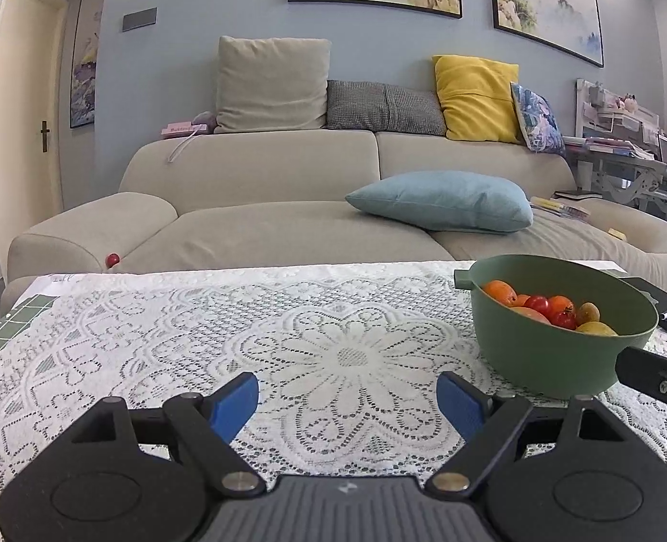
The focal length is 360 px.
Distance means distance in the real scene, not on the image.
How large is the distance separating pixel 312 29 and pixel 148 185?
0.94 m

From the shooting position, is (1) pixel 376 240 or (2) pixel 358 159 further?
(2) pixel 358 159

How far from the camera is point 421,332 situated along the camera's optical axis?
379mm

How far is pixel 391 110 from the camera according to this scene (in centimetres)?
132.2

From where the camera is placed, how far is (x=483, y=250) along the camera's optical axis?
0.72 m

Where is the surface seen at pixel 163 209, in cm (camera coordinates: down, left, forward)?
(-21.4, 57.6, 111.0)

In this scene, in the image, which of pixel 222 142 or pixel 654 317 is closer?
pixel 654 317

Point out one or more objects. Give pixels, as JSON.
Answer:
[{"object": "white lace cloth", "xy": [345, 355]}]

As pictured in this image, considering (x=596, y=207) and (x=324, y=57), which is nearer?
(x=596, y=207)

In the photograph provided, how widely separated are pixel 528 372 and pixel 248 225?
704 millimetres

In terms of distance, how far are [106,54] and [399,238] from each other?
159.5 cm

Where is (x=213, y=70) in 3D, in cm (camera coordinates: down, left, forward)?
(-85.7, 51.2, 129.7)

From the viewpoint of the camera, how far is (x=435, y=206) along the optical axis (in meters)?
0.81

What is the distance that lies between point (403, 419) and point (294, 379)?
0.334ft

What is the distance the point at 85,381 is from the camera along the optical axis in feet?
0.91

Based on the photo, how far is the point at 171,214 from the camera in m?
1.13

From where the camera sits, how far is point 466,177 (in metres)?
0.85

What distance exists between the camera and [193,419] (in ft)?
0.27
